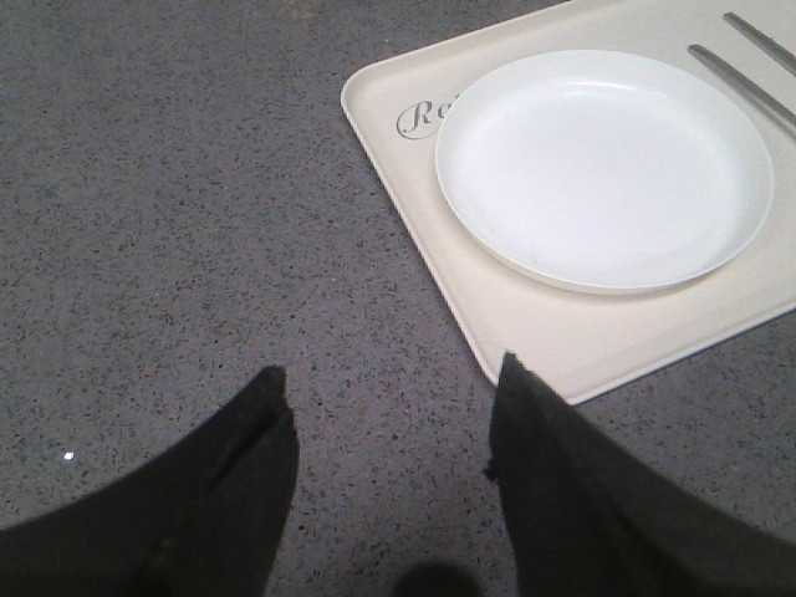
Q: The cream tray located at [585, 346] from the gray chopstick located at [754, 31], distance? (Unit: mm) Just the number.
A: 283
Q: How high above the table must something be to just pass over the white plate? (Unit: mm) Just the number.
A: 17
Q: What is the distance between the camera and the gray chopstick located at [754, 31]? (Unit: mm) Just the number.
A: 425
